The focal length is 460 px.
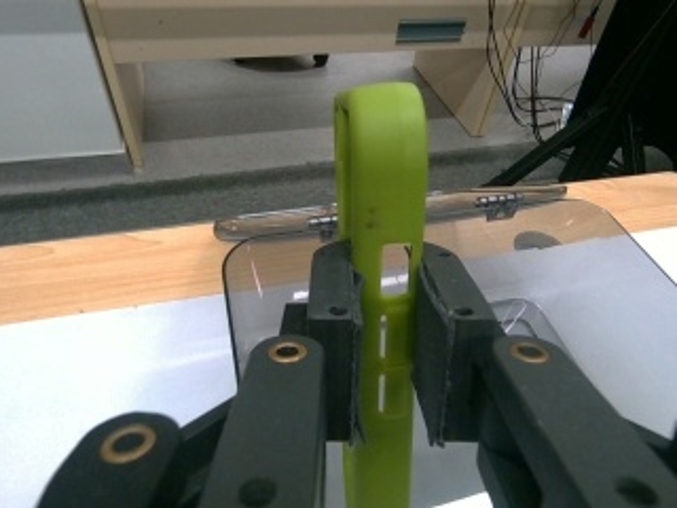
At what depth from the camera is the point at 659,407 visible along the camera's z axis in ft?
0.985

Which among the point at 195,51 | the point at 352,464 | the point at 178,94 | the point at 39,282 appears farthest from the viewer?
the point at 178,94

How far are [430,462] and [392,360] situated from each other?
198mm

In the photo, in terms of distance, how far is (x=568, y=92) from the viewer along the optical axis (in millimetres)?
1785

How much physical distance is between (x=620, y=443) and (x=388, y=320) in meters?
0.048

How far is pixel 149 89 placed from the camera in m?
1.748

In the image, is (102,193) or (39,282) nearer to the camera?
(39,282)

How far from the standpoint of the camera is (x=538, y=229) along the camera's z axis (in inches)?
12.02

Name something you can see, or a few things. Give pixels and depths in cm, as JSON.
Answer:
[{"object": "wooden bench", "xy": [309, 22], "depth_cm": 122.9}, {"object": "small teal plate", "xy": [430, 30], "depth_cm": 132.5}]

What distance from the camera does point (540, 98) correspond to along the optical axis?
176.0 centimetres

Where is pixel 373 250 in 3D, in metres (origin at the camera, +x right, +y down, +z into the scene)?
(0.007, -0.001, 0.091)

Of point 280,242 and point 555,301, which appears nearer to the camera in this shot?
point 280,242

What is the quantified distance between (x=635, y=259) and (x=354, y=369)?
24.7cm

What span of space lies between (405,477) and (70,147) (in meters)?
1.455

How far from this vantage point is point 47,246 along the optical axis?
1.241 ft

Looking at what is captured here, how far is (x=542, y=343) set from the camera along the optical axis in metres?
0.074

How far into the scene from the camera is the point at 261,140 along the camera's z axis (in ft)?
5.175

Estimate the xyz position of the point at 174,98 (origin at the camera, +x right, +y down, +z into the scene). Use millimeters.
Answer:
(-617, -585, 1716)
